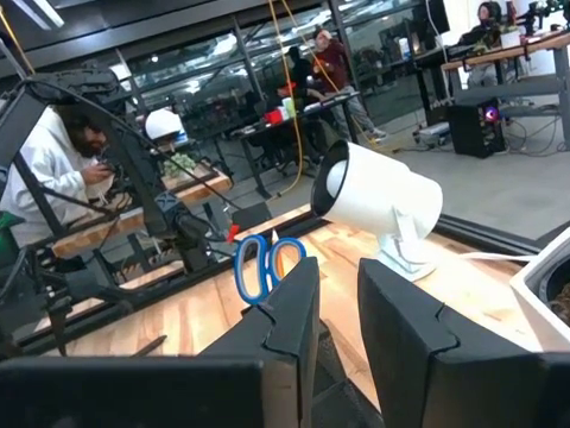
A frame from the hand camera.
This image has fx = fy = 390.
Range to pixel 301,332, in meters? 0.065 m or so.
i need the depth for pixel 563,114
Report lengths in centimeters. Around 281.9 cm.
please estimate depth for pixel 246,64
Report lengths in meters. About 4.513 m.
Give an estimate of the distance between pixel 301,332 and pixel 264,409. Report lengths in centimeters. 3.0 cm or so.
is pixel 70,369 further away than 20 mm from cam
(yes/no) Yes
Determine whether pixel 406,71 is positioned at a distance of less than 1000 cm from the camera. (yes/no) Yes
